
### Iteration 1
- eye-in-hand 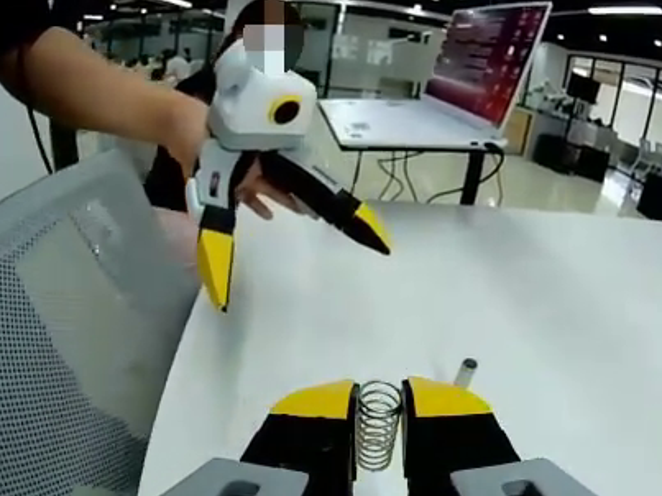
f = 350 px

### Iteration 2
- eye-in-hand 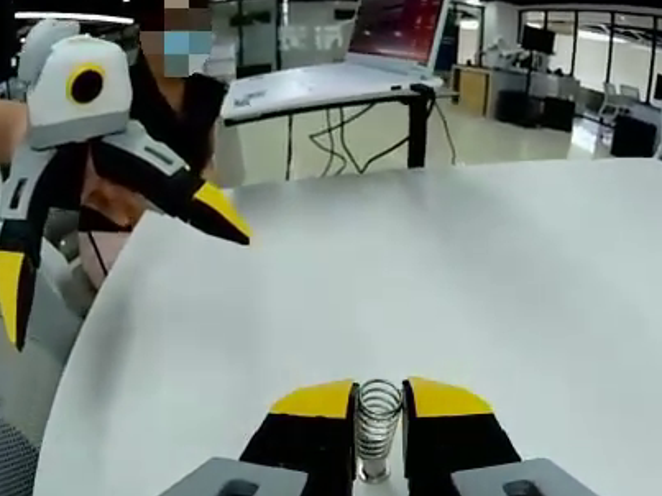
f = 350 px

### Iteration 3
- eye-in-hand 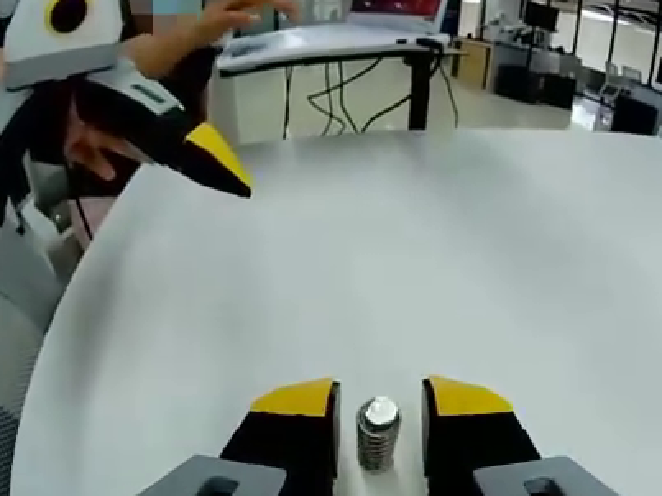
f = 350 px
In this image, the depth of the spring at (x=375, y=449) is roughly twelve centimetres.
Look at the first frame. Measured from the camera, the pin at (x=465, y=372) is twenty-two centimetres away.
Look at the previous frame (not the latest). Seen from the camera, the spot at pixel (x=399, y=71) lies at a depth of forty-two centimetres.
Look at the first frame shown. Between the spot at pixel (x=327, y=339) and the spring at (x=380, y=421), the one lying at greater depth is the spot at pixel (x=327, y=339).
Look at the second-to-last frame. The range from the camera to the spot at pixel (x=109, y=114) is eighteen centimetres.
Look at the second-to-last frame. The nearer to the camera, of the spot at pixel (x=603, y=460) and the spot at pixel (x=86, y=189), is the spot at pixel (x=603, y=460).
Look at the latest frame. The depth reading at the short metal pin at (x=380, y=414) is eleven centimetres.
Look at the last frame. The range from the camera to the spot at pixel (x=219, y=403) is seventeen centimetres.
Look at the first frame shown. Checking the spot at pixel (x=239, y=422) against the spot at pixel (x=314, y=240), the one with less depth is the spot at pixel (x=239, y=422).
